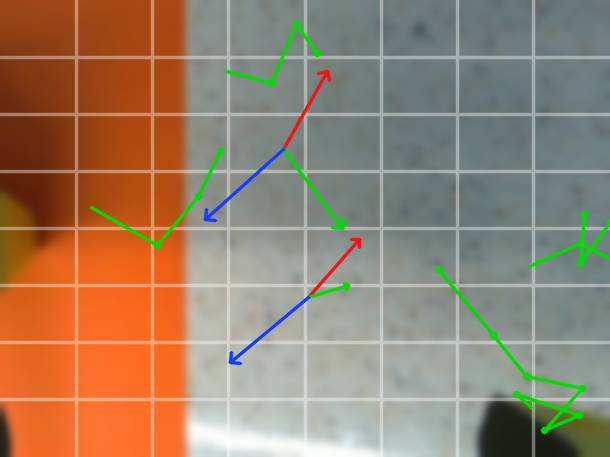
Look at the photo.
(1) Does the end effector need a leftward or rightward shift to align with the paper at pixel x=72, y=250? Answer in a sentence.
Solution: I'm going with left.
